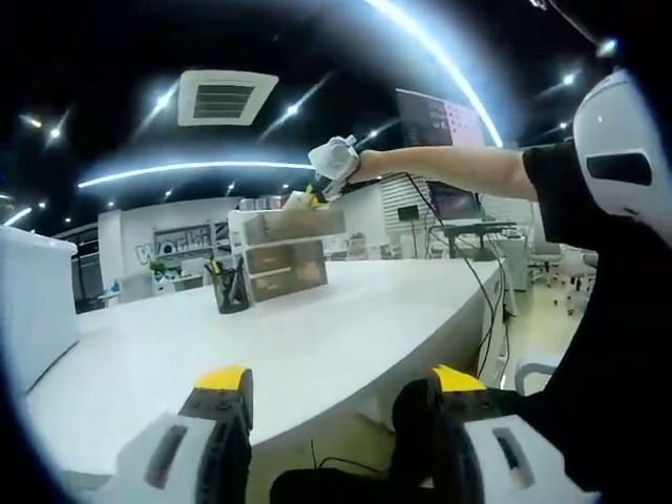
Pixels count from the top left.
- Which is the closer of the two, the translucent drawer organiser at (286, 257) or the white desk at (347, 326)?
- The white desk
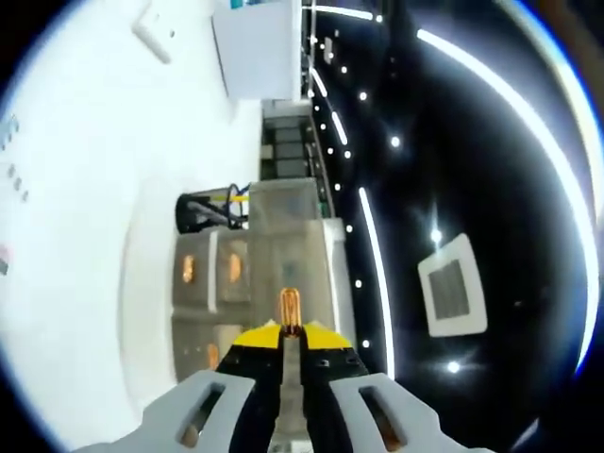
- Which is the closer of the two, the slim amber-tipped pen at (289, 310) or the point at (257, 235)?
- The slim amber-tipped pen at (289, 310)
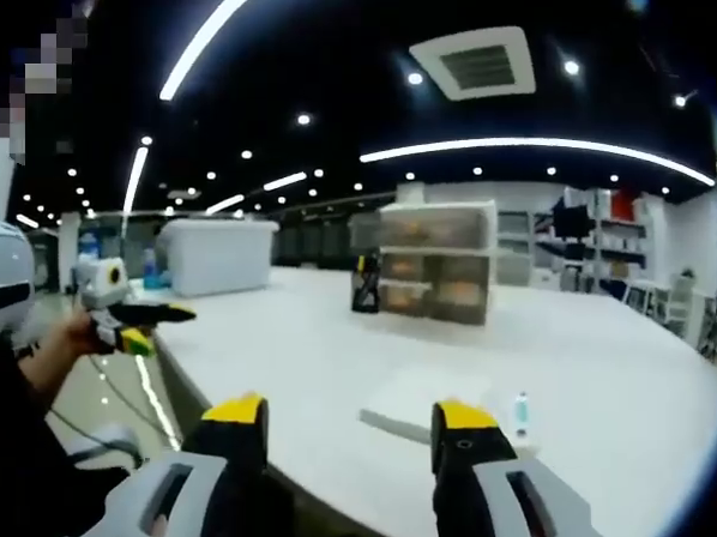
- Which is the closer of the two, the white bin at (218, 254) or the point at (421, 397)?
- The point at (421, 397)
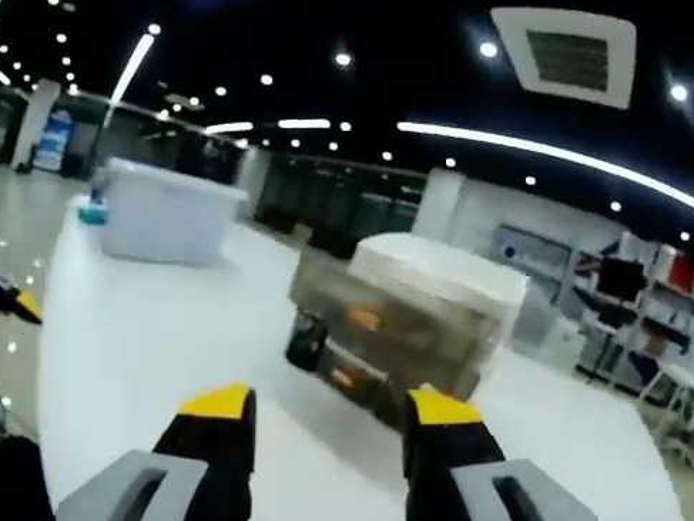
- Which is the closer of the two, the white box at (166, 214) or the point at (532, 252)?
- The white box at (166, 214)
